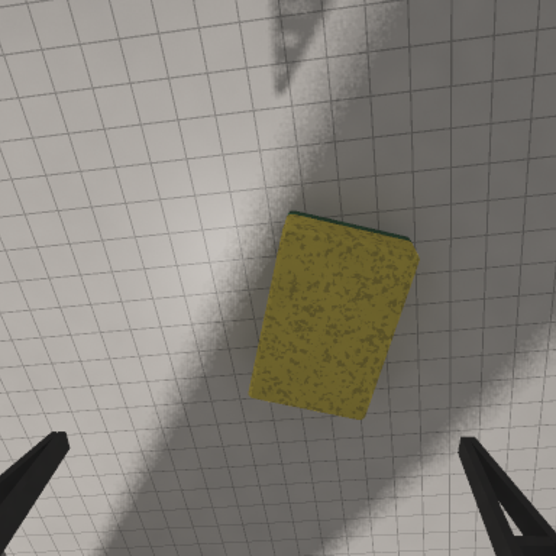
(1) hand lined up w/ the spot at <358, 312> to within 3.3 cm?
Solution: no
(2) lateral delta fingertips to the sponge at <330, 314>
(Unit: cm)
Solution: right by 2 cm
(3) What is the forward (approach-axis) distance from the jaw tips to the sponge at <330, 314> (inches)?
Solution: 5 in
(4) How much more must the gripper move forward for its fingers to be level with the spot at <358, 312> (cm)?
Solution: 12 cm
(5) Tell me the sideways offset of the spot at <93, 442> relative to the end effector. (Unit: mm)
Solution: left by 132 mm
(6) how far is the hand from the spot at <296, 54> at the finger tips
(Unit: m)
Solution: 0.17 m
